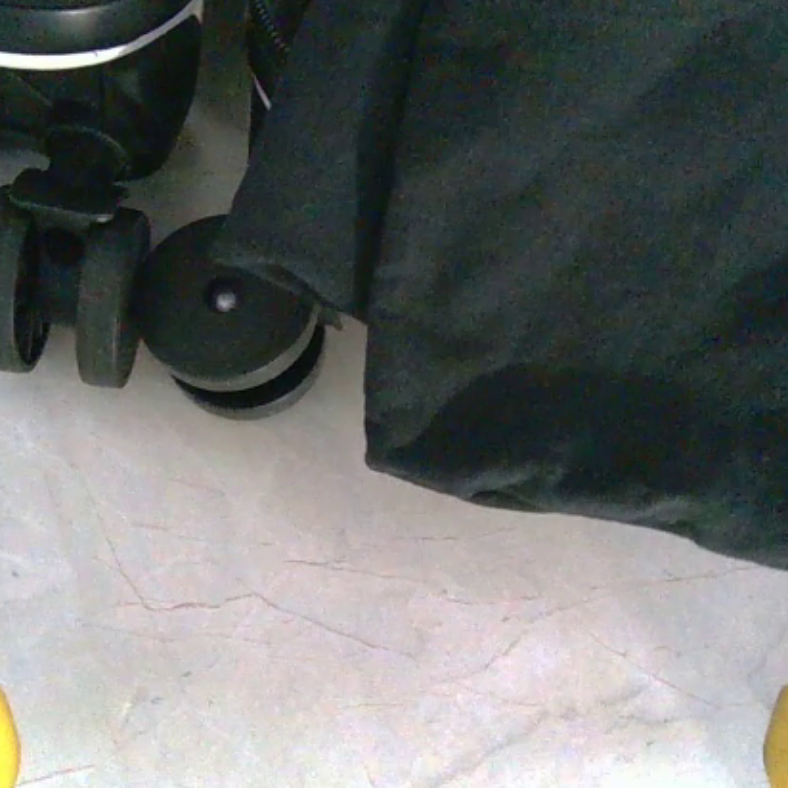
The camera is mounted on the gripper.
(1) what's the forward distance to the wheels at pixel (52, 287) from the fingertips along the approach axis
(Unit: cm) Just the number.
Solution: 15.1
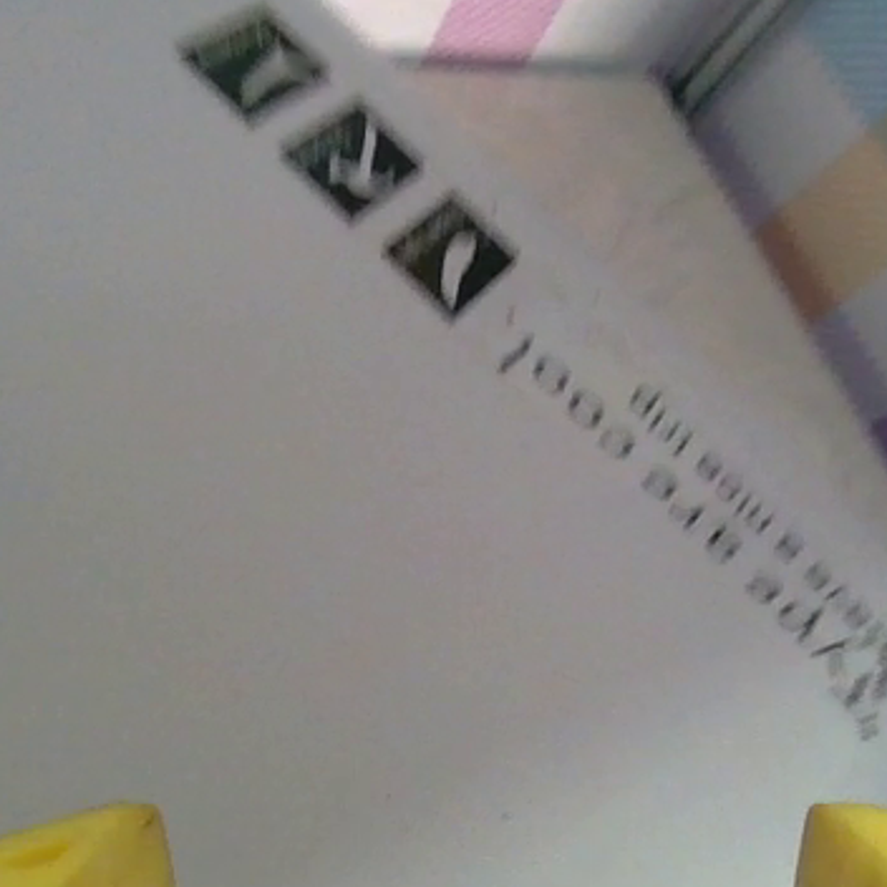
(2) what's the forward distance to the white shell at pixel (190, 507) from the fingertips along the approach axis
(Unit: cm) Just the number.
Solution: 7.7
